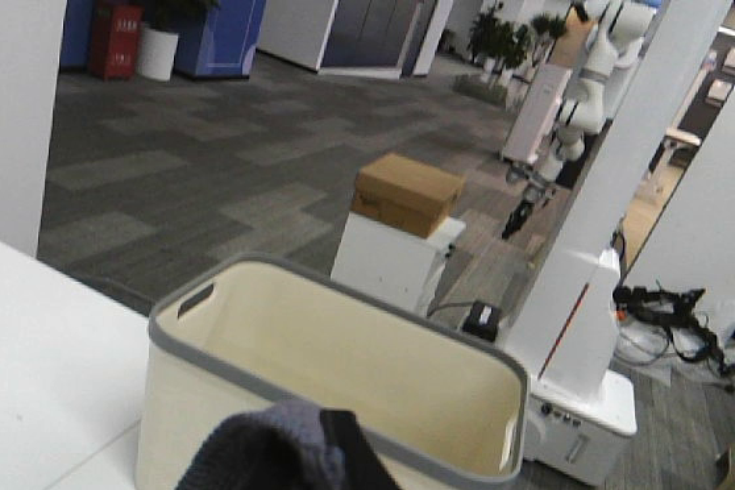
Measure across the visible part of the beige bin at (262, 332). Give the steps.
Real size ≈ 35.8 cm
Opposite edges: (148, 371), (521, 422)
Apparent size = √((521 - 148)² + (422 - 371)²) = 376 px
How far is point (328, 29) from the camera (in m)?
6.946
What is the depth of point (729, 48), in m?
4.359
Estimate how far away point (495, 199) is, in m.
4.816
